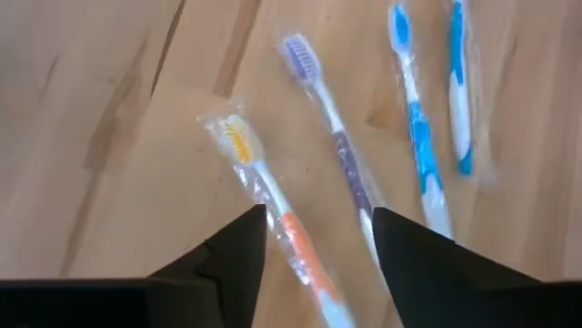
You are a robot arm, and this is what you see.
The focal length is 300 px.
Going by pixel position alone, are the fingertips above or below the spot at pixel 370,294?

above

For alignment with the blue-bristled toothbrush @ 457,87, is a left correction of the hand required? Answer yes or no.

no

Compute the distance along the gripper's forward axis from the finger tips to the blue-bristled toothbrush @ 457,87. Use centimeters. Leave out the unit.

11.0

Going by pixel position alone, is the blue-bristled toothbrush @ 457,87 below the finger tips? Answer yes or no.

no

